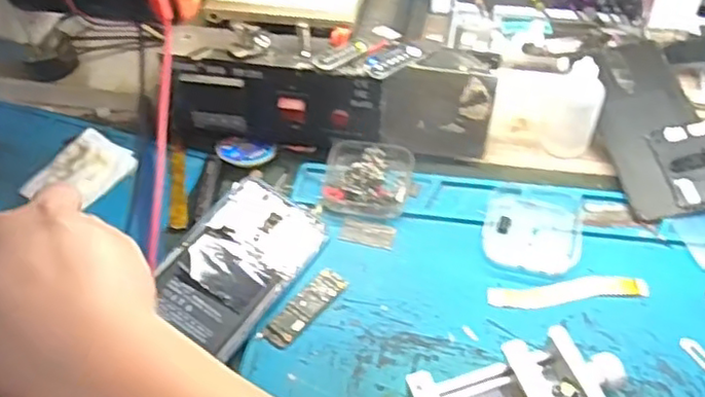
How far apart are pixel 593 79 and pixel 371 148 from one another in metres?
0.17

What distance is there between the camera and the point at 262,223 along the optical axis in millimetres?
468

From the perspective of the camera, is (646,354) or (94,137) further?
(94,137)

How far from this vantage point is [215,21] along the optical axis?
497 millimetres

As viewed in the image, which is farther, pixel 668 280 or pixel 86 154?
pixel 86 154

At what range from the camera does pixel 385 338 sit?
1.385 feet

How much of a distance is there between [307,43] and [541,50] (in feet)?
0.81

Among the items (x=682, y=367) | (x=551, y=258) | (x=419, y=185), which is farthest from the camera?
(x=419, y=185)

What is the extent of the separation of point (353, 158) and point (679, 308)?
0.804 ft

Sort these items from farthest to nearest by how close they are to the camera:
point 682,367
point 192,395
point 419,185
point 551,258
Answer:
point 419,185, point 551,258, point 682,367, point 192,395

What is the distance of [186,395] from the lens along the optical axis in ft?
0.76

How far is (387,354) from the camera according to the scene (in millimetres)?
415

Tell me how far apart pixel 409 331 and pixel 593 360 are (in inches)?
4.35

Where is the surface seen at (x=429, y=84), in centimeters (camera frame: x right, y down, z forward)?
(5.7, -8.4, 49.6)

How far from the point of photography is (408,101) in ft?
1.65

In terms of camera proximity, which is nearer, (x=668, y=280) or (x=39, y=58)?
(x=668, y=280)

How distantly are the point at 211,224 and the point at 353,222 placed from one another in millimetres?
100

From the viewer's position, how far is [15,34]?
1.594ft

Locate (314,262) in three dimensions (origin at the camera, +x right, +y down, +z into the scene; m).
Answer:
(-0.026, 0.044, 0.458)

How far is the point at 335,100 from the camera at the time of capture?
0.51m

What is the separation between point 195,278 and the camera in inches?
16.92

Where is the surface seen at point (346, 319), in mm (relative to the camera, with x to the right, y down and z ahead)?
(-4, 78, 431)

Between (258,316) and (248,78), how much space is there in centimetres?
17.2
